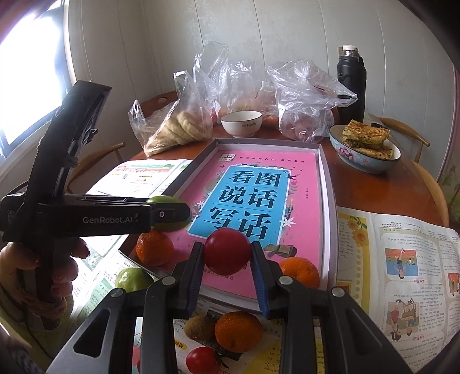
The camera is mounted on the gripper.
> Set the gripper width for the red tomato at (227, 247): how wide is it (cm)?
3.0 cm
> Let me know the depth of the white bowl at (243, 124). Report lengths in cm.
40.6 cm
